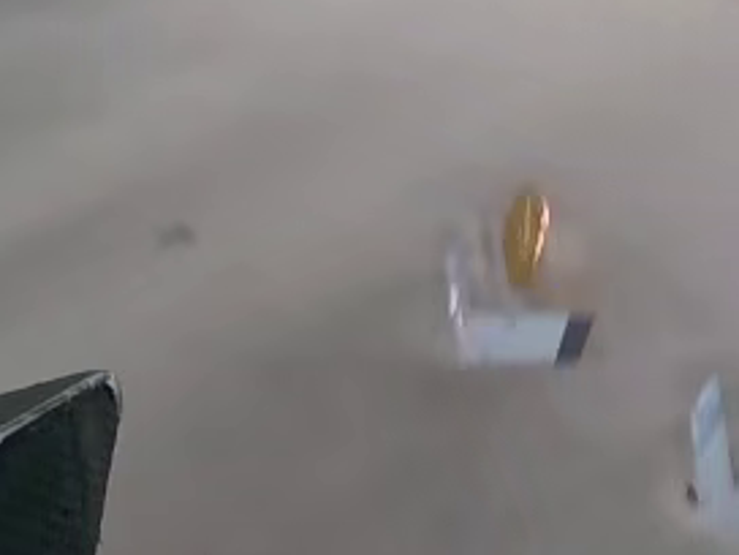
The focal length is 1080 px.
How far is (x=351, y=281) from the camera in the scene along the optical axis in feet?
0.82

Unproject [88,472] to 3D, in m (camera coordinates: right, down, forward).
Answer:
(-0.025, 0.017, 0.094)

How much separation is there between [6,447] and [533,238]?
0.556 ft

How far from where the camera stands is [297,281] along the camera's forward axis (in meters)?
0.25

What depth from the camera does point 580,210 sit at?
0.901 ft

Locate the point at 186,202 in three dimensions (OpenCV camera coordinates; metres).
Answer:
(-0.045, -0.018, 0.263)

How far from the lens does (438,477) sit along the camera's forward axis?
0.716 feet

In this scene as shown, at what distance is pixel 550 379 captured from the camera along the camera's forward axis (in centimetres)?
23.8

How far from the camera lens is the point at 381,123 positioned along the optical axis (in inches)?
11.48

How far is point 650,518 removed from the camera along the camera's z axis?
21.6cm

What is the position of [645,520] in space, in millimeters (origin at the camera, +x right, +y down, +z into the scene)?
(56, 50, 216)

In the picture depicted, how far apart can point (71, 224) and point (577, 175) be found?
0.13 m

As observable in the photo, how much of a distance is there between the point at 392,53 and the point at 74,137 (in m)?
0.10

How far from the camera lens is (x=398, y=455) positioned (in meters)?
0.22

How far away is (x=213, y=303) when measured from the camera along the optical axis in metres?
0.24
